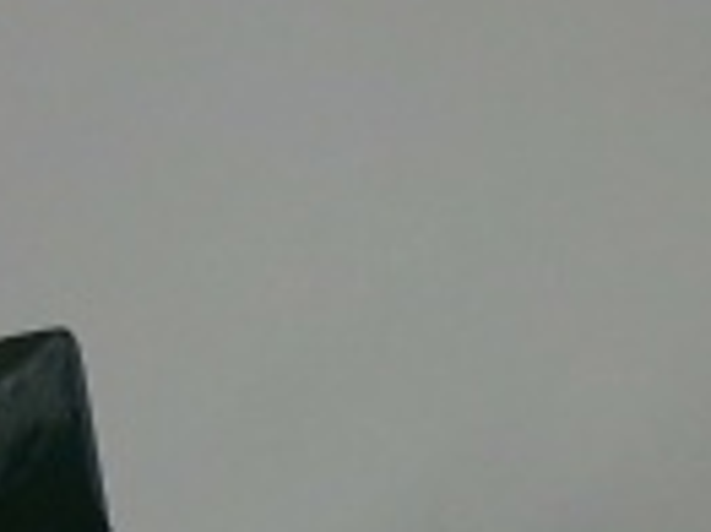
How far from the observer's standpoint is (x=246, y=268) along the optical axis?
1.057ft

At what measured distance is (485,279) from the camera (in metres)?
0.304

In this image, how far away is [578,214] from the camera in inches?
12.48

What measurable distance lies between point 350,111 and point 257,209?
4.8 centimetres

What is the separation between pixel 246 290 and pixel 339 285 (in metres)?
0.024

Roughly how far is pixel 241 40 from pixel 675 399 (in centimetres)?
20.1

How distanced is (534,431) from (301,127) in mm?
136

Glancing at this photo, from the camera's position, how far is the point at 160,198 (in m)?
0.349

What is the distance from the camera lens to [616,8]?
385 millimetres

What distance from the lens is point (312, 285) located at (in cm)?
31.4

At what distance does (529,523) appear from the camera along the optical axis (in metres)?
0.248

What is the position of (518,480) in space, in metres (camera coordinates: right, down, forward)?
(0.036, 0.047, 0.257)

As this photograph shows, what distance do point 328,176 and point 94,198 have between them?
0.065 meters

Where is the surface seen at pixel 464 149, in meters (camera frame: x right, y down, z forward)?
(0.032, -0.033, 0.345)

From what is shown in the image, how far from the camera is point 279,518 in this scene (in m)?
0.261

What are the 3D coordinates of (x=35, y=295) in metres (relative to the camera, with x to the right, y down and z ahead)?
(-0.080, 0.009, 0.328)

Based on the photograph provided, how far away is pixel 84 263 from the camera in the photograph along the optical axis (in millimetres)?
334

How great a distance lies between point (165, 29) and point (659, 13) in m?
0.160
